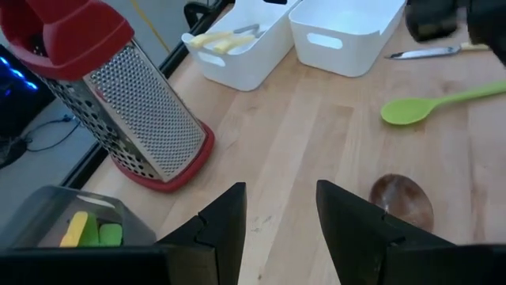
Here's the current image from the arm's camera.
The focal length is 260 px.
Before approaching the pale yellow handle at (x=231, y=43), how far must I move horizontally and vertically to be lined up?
left: 47 mm / up: 68 mm
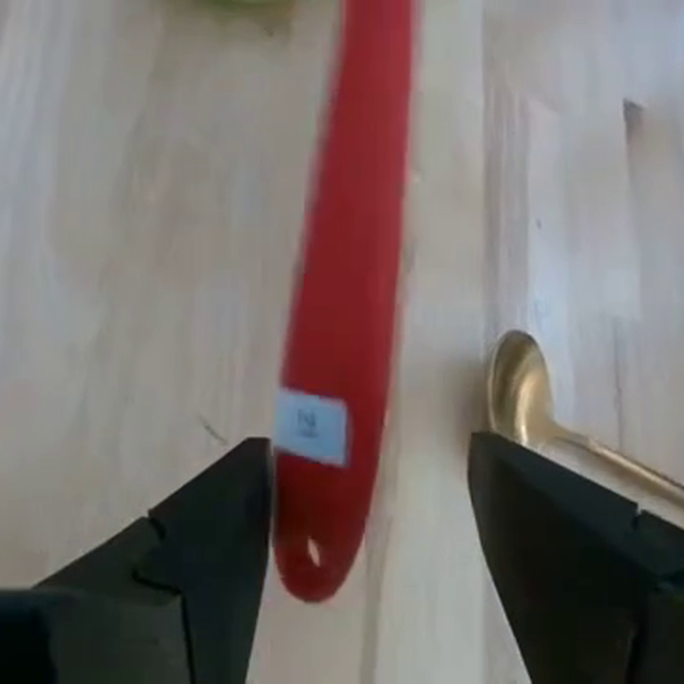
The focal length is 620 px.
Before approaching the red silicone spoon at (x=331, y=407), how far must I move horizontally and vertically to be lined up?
left: 7 mm / up: 14 mm
